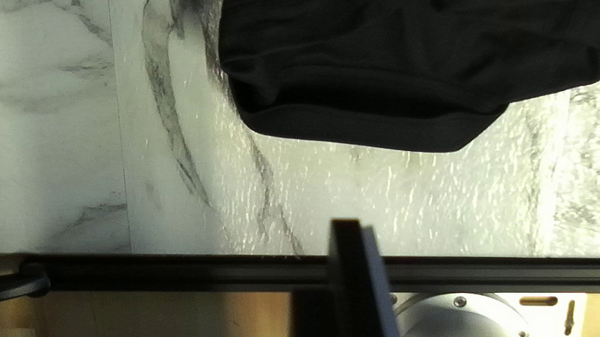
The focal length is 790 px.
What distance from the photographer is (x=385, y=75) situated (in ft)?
1.743

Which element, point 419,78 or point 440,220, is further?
point 440,220

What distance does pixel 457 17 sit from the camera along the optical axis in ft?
1.702

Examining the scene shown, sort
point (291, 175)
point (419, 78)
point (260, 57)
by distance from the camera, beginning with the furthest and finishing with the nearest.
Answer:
point (291, 175) → point (419, 78) → point (260, 57)

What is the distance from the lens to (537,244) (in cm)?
58.2

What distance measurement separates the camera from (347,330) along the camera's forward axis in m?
0.109

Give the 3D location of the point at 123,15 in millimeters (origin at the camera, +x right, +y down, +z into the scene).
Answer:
(-119, -102, 541)

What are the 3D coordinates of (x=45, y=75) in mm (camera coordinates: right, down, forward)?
(-177, -64, 554)

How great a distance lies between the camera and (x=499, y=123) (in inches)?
21.94

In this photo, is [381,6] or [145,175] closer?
[381,6]

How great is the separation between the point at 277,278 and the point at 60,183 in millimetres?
174

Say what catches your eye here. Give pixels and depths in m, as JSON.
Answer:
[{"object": "t-shirt", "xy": [435, 17], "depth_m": 0.519}]

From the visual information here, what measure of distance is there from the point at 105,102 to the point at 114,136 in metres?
0.024

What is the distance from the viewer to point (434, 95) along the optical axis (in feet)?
1.756

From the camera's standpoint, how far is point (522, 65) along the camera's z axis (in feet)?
1.740

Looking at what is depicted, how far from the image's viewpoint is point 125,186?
0.577m

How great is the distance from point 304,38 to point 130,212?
18.7 centimetres

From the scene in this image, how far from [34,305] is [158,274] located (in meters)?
0.112
